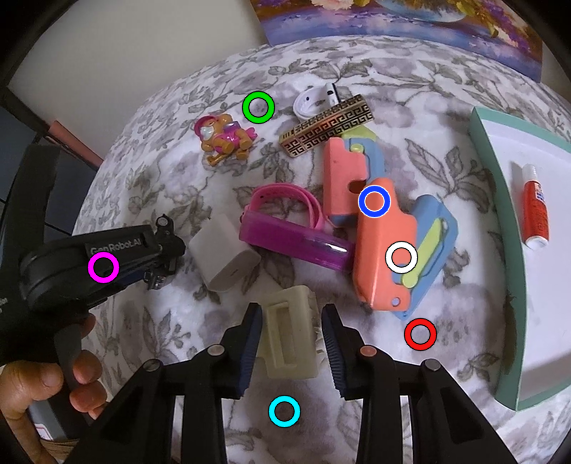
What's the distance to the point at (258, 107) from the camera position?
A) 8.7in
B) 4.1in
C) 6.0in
A) 8.7in
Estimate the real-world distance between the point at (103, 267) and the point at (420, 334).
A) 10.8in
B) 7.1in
B) 7.1in
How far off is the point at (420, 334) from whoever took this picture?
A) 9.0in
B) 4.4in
B) 4.4in
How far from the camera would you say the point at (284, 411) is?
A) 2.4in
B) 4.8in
B) 4.8in
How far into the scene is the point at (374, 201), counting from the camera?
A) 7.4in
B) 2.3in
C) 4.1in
C) 4.1in
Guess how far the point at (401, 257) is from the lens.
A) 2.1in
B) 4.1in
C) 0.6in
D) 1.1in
B) 4.1in
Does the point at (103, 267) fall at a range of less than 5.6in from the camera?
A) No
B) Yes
B) Yes
